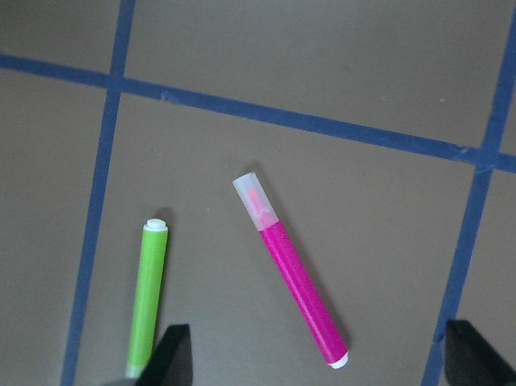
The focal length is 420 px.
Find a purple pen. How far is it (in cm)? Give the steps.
Location: (325, 334)
Edge pixels: (243, 176), (342, 365)
Size in pixels = √((342 − 243)² + (365 − 176)²) = 213 px
Physical size ≈ 13.2 cm
Distance = focal length × physical size / size in pixels = 420 × 13.2 / 213 = 26.0 cm
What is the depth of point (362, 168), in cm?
25.4
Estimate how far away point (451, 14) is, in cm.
24.1
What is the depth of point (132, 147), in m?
0.276
